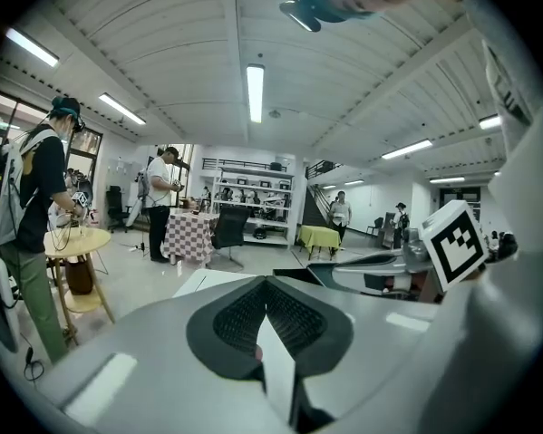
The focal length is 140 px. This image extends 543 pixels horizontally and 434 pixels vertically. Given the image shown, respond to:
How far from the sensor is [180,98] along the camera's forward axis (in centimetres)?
174.8

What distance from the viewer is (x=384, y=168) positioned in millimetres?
3898

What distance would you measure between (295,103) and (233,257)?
306.4cm

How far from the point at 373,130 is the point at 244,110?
106.61 inches

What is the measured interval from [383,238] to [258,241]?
442.8cm

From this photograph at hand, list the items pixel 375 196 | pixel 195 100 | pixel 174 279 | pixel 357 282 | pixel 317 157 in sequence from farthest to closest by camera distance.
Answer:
pixel 375 196 → pixel 317 157 → pixel 195 100 → pixel 174 279 → pixel 357 282

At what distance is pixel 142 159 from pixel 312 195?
686.1 cm

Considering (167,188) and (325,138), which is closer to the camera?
(167,188)

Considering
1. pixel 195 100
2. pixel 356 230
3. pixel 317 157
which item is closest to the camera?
pixel 195 100

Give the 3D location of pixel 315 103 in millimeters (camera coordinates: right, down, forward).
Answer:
(776, -1961, 1905)

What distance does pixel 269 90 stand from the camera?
1704 mm

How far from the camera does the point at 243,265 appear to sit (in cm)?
227.4

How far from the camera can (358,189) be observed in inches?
211.19

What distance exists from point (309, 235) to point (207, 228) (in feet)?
6.51

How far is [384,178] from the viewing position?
421.4 cm

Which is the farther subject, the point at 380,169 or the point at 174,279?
the point at 380,169

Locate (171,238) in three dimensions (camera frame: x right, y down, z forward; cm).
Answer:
(-143.6, 32.8, 170.4)

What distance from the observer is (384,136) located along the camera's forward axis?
90.74 inches

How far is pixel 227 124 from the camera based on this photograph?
282.7cm

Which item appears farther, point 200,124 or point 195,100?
point 200,124

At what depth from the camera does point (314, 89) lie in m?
1.57

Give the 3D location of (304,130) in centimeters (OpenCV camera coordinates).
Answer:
(78.7, -205.1, 285.8)

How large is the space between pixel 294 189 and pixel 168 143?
13.109 ft
